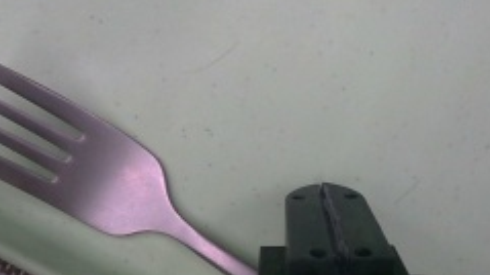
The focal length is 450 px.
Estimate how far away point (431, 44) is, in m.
0.11
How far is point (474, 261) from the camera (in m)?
0.11
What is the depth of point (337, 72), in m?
0.11
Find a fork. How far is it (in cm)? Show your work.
Pixel: (99, 181)
Edge pixels: (37, 196), (81, 110)
Apparent size = √((81 - 37)² + (196 - 110)²) = 97 px
Physical size ≈ 2.3 cm
Distance from the camera = focal length × physical size / apparent size = 450 × 2.3 / 97 = 10.7 cm
